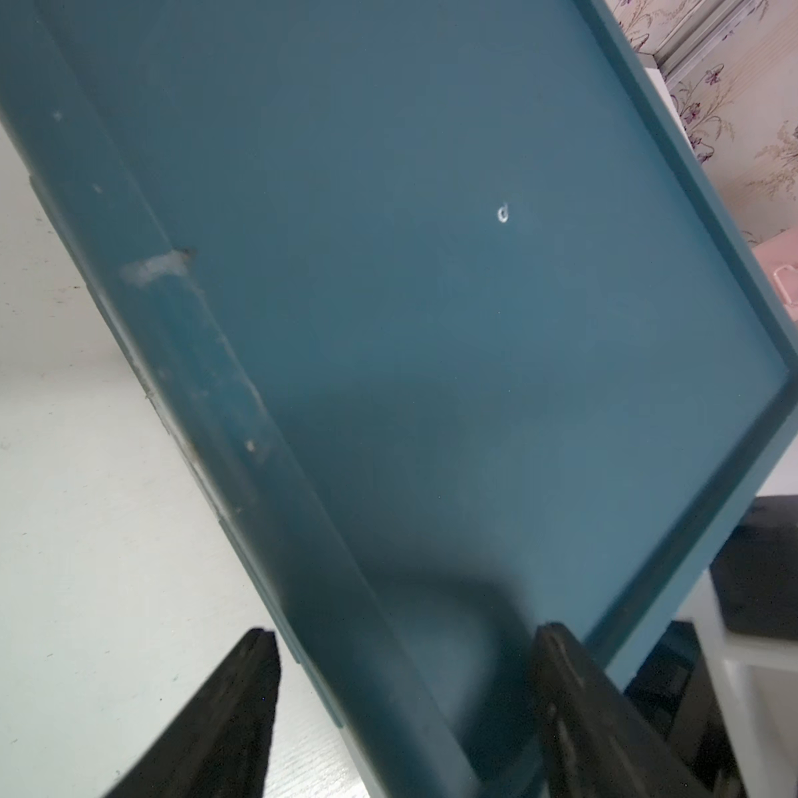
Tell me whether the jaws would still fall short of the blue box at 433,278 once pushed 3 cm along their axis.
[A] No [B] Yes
[B]
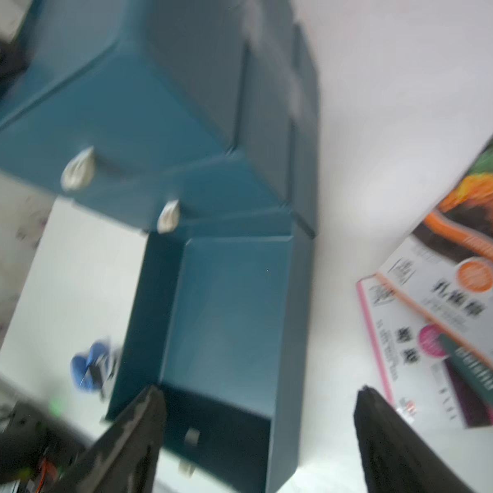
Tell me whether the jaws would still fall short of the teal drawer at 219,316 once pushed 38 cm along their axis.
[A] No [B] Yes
[A]
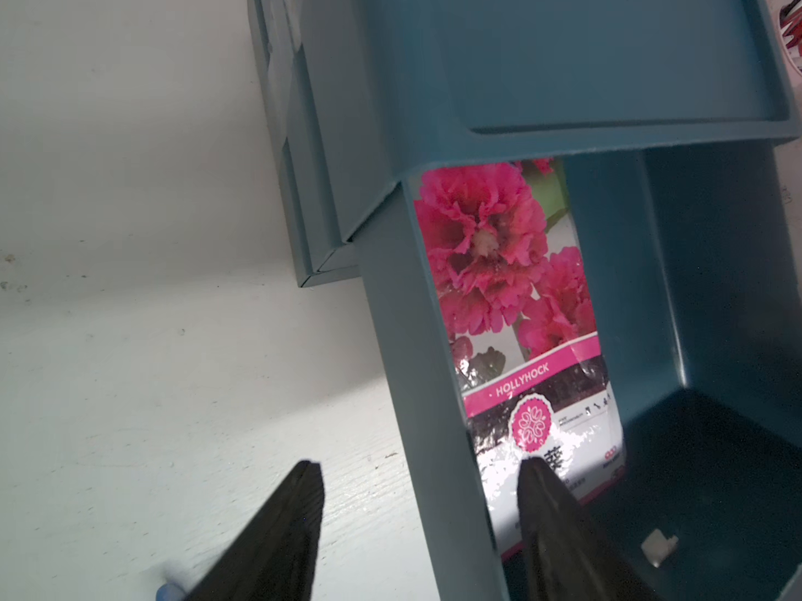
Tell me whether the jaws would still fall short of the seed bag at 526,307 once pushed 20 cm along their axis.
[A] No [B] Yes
[A]
